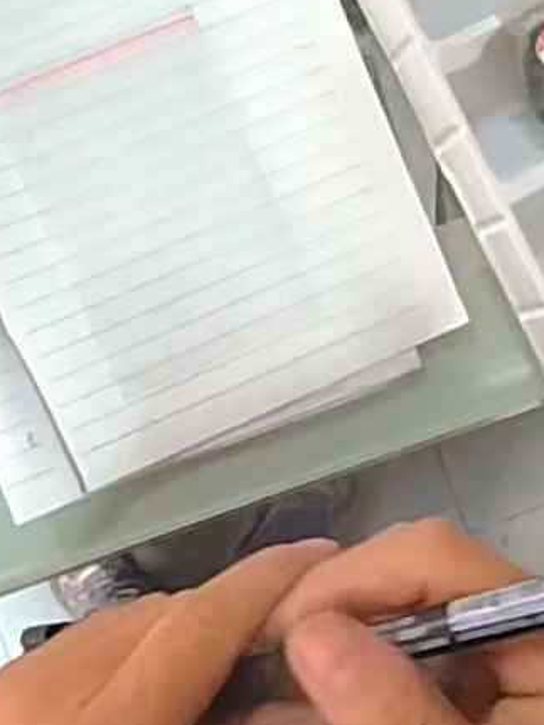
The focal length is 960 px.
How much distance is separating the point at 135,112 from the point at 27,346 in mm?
81

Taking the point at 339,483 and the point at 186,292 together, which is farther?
the point at 339,483

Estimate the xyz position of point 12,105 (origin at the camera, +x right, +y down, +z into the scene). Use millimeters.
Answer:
(-80, -79, 294)

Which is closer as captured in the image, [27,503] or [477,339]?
[27,503]

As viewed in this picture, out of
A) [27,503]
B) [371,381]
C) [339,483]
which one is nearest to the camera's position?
[27,503]

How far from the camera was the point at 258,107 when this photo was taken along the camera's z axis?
30.7 centimetres

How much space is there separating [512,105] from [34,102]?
0.15 m

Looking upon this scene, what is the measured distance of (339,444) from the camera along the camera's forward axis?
12.71 inches

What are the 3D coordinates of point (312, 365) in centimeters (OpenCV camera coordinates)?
(1.3, 0.1, 31.2)

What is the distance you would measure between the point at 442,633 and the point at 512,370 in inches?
6.08

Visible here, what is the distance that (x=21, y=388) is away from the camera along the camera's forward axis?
0.942 ft

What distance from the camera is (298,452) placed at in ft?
1.05

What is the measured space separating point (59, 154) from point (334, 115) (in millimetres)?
87

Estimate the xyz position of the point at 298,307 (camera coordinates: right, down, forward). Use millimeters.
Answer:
(8, -17, 310)

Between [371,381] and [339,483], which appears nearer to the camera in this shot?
[371,381]

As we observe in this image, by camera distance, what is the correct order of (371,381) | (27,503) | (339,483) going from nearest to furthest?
(27,503), (371,381), (339,483)

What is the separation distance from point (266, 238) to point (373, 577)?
0.14 m

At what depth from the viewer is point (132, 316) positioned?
300 mm

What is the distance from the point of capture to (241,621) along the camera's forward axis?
201mm

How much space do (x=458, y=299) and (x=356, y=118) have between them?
2.61 inches

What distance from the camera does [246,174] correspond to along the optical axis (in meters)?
0.31

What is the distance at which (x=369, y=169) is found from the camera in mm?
310

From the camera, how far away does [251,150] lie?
12.06 inches
